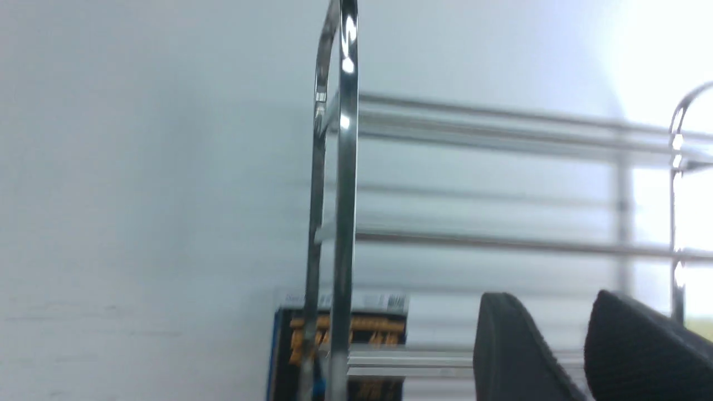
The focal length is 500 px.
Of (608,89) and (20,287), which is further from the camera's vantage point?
(608,89)

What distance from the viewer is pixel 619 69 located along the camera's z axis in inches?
41.97

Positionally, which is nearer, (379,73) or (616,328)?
(616,328)

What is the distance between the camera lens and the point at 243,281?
88.0cm

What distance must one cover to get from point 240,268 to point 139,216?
0.628ft

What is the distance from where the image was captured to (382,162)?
3.215ft

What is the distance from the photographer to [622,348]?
0.331ft

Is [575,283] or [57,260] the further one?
[575,283]

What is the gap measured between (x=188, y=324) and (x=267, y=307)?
0.13 metres

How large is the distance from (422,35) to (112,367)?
0.81 metres

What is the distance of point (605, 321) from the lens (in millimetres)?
109

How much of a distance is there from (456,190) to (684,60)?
590mm

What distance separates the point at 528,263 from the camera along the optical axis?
3.385ft

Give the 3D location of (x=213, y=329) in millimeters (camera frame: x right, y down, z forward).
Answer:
(-248, 209, 859)

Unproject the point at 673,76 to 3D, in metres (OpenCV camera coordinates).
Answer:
(0.674, -0.280, 1.084)

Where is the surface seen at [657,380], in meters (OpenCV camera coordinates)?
(0.053, 0.031, 0.090)

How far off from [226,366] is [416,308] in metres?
0.36

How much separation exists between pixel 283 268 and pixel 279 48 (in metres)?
0.40

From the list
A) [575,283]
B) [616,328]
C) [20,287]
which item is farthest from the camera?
[575,283]

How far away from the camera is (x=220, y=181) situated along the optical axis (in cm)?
89.7

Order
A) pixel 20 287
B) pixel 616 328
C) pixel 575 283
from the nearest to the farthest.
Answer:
pixel 616 328, pixel 20 287, pixel 575 283

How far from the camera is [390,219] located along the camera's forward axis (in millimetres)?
975

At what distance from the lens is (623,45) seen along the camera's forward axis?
1074 mm
